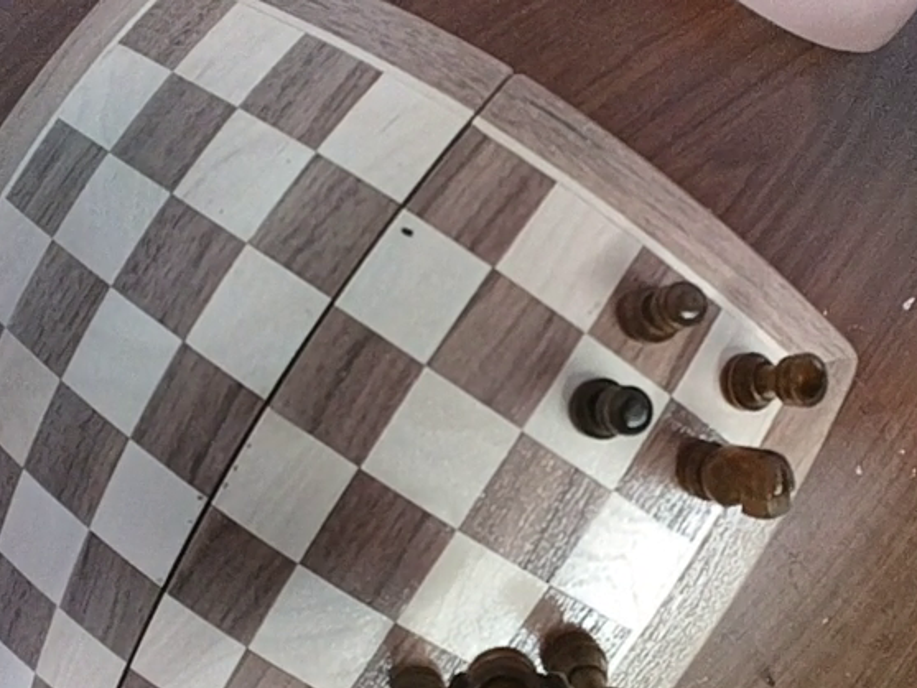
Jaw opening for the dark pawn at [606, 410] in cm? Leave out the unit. 1.3
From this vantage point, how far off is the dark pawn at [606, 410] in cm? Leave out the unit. 12.1
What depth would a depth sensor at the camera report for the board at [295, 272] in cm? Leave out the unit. 13.3
